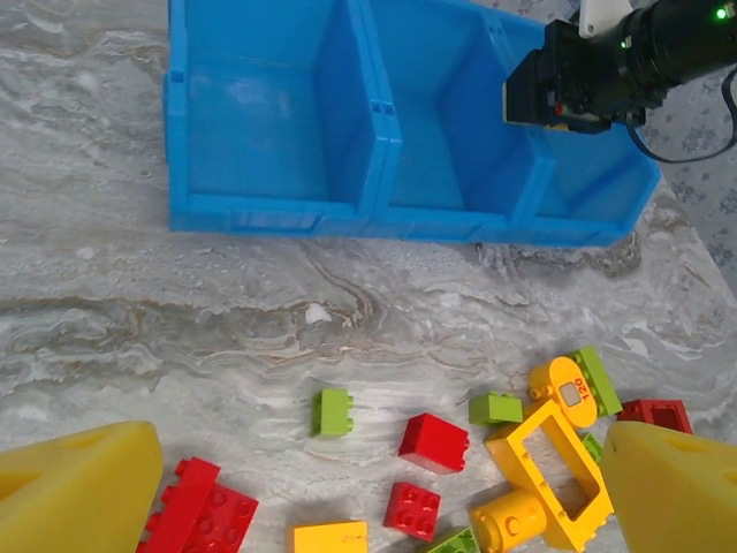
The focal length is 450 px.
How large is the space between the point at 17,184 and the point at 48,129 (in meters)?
0.057

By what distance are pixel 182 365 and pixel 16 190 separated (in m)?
0.183

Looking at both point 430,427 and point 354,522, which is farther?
point 430,427

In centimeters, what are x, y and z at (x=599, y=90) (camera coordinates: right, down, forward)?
(16.4, -13.6, 32.6)

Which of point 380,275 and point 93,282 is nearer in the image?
point 93,282

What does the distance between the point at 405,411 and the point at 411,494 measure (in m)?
0.065

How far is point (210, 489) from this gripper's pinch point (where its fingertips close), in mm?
223

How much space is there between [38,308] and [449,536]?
1.078 ft

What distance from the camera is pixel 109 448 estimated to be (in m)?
0.078

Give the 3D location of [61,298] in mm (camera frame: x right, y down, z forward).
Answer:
(-219, 15, 314)

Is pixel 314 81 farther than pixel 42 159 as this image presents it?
Yes

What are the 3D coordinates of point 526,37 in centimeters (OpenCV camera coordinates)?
(15.9, -24.9, 46.6)

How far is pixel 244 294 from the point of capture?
1.191 ft

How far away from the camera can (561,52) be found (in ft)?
1.076

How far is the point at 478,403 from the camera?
379 millimetres

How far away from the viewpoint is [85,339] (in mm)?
308

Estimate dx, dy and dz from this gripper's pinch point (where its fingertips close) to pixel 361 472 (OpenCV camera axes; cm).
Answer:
(-1.1, 11.1, 24.3)

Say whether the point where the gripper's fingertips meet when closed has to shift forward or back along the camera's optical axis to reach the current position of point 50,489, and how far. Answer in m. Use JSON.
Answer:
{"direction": "back", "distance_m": 0.028}

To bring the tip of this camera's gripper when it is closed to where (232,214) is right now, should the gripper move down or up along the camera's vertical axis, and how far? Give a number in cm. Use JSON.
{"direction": "up", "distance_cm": 7.9}

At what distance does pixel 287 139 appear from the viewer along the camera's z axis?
41.7 cm

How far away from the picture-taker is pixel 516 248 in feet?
1.624

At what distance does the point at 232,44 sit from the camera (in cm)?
42.2

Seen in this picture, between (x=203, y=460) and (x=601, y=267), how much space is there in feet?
1.541

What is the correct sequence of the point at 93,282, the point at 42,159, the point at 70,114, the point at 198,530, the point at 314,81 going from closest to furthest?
the point at 198,530
the point at 93,282
the point at 42,159
the point at 70,114
the point at 314,81

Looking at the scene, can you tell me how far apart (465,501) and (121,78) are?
1.547ft

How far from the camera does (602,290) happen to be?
1.691 feet

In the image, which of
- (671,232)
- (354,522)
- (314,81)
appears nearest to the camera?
(354,522)
